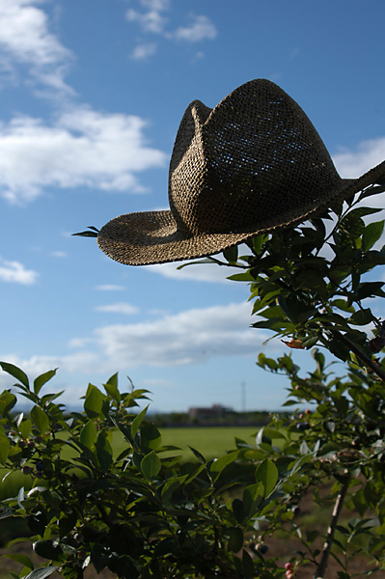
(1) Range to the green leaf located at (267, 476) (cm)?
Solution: Approximately 93 cm.
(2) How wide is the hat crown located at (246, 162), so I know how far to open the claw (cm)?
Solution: roughly 15 cm
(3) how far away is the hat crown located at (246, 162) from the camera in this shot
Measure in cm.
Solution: It's about 96 cm away.
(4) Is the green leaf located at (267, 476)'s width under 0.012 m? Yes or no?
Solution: no
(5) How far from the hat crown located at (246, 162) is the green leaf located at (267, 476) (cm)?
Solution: Looks like 36 cm.
